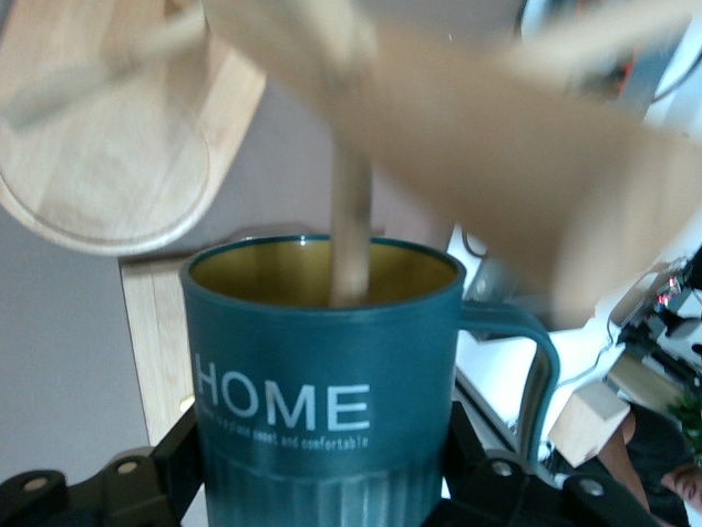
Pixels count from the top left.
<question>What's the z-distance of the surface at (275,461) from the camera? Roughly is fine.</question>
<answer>From the viewpoint of this photo, the surface at (275,461) is 10 cm away.</answer>
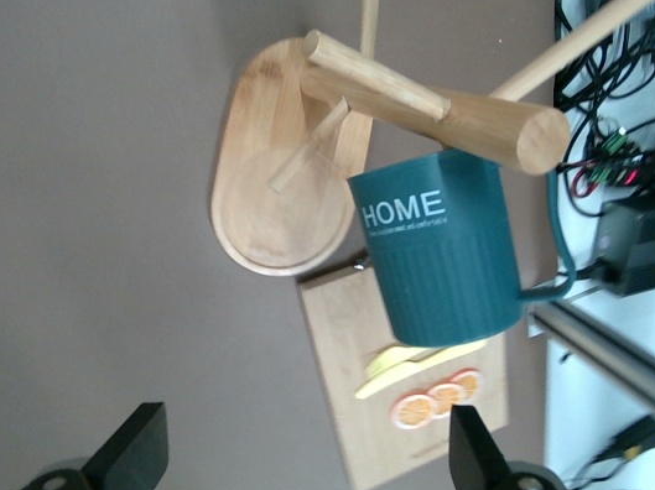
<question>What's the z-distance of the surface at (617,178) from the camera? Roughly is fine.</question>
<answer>From the viewpoint of this photo, the surface at (617,178) is 57 cm away.</answer>
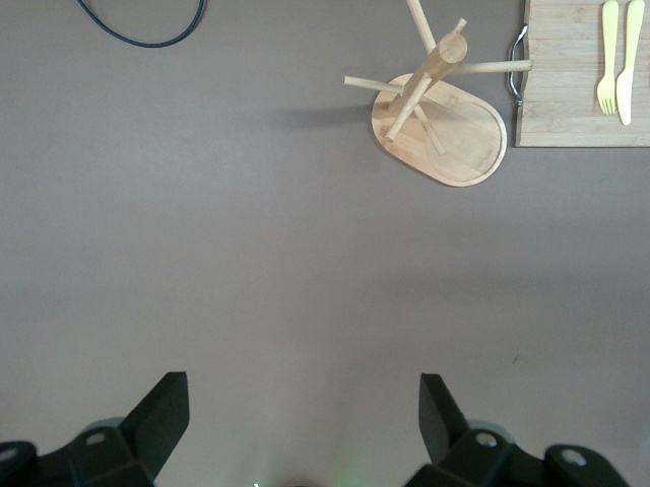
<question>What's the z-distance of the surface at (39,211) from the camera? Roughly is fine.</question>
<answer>From the viewpoint of this photo, the surface at (39,211) is 64 cm away.</answer>
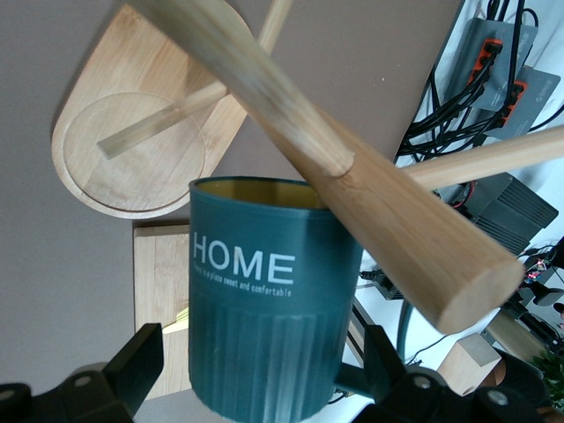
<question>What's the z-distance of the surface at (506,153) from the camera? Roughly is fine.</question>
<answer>From the viewpoint of this photo, the surface at (506,153) is 10 cm away.</answer>
